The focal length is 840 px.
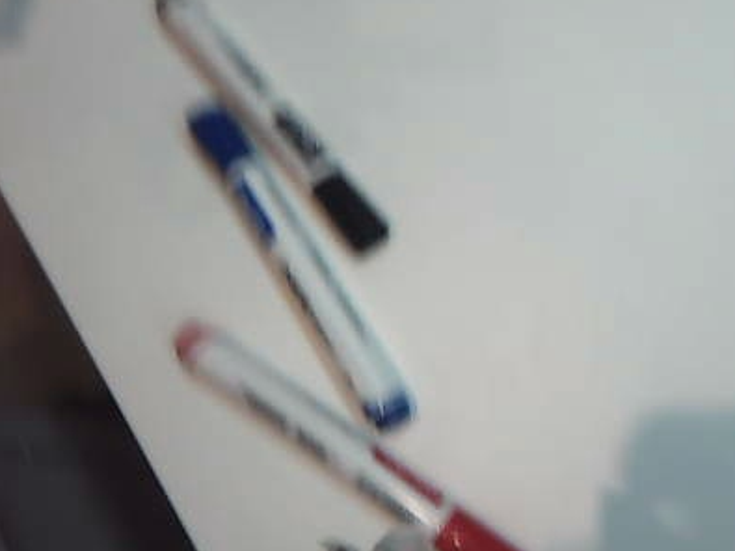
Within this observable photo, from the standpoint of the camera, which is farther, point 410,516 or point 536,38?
point 536,38

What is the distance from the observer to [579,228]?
297mm

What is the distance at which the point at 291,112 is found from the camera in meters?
0.336

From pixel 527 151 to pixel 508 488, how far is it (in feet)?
0.395

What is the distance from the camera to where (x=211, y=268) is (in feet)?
1.081

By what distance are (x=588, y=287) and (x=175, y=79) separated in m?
0.189

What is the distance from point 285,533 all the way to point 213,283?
94 mm

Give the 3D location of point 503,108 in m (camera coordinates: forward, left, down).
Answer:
(0.316, -0.052, -0.063)

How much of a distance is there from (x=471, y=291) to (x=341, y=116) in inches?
3.50

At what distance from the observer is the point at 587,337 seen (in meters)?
0.288

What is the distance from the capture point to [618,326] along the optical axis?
286 mm

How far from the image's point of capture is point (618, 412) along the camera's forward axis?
0.279 meters

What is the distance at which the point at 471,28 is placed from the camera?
328mm

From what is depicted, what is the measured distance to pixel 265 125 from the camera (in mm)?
336

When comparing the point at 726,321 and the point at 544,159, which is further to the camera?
the point at 544,159

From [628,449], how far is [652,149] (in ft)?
0.349

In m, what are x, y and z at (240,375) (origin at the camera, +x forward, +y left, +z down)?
(0.314, 0.045, 0.036)

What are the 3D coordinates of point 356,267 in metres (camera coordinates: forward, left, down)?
(0.315, 0.004, -0.003)

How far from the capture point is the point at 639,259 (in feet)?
0.949

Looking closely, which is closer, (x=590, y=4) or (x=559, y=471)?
(x=559, y=471)
